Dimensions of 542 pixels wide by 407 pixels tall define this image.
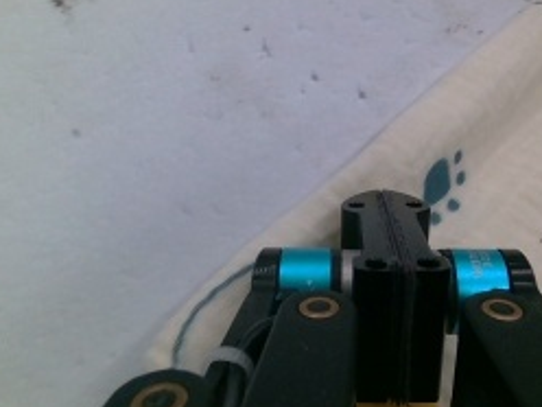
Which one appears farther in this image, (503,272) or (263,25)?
(263,25)

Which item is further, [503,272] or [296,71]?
[296,71]

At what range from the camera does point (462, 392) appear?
0.224 ft

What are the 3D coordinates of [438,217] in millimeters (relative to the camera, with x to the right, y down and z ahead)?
(38, 3, 103)

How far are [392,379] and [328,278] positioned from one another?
20 millimetres

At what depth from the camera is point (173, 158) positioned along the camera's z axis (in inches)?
4.92

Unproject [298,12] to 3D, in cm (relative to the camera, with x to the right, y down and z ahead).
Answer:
(0.9, -5.8, 14.5)

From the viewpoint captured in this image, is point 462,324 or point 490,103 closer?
point 462,324

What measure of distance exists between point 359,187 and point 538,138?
61 millimetres

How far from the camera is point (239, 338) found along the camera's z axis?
0.242 feet

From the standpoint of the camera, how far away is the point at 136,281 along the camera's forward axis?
113mm

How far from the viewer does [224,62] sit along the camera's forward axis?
0.137 metres

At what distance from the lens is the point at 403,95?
5.26 inches

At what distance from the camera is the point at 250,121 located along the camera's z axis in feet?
0.425

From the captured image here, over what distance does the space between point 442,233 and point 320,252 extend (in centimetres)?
3.4

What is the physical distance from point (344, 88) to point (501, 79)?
4.9 cm

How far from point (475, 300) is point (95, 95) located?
0.109m

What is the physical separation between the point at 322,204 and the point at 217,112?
41 millimetres

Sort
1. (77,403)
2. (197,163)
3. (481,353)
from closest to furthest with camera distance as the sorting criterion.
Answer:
1. (481,353)
2. (77,403)
3. (197,163)

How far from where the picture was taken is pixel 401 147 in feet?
0.373

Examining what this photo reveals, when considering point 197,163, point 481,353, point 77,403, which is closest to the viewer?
point 481,353

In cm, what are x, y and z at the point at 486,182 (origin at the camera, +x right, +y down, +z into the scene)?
(5.8, -0.6, 12.3)

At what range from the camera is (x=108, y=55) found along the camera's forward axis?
0.138m
